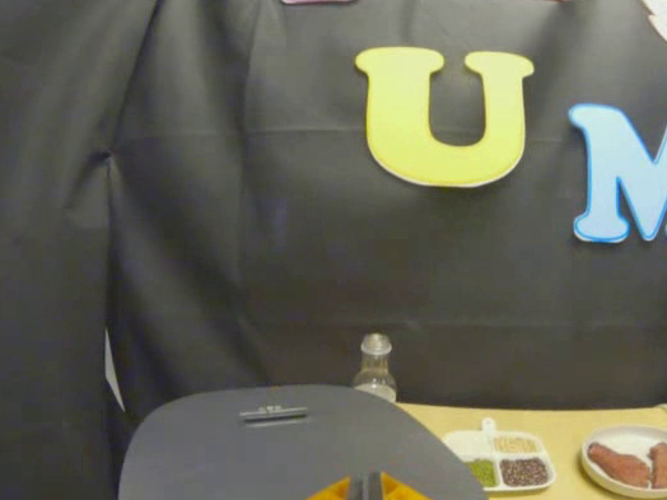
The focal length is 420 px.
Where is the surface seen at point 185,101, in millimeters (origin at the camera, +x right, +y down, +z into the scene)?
(-321, -363, 778)

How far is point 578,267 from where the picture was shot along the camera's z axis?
66.5 centimetres

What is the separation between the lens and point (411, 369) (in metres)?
0.739

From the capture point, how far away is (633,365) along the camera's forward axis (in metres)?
0.632

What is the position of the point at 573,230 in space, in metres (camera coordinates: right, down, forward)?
(0.448, -0.047, 0.667)

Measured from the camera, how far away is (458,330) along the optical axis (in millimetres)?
718

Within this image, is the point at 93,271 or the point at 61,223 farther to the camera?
the point at 93,271

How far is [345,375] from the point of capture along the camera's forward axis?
2.514 feet

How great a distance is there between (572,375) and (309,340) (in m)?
0.535

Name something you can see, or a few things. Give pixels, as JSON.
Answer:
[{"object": "rice cooker", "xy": [279, 467]}]

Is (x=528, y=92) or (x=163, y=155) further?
(x=163, y=155)

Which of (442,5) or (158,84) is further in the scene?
(158,84)

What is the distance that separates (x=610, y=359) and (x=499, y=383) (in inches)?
9.53

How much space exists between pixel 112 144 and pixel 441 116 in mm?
717

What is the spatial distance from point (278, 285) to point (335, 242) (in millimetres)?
146

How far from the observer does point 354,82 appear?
2.406 feet

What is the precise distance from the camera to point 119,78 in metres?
0.777

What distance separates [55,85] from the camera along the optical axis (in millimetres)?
629
